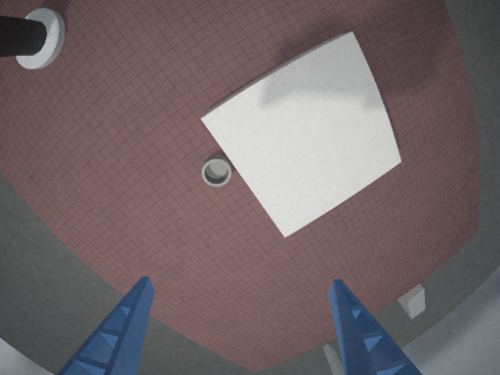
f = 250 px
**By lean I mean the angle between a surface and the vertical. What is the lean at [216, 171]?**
Approximately 90 degrees.

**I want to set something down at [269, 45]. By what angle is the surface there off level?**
Approximately 0 degrees.

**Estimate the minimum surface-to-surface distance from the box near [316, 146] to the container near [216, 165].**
Approximately 0.7 cm.

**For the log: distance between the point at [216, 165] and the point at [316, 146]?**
Approximately 13.9 cm.

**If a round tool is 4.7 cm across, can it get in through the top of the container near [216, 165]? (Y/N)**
N.

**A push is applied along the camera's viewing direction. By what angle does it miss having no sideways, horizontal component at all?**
Approximately 26 degrees.

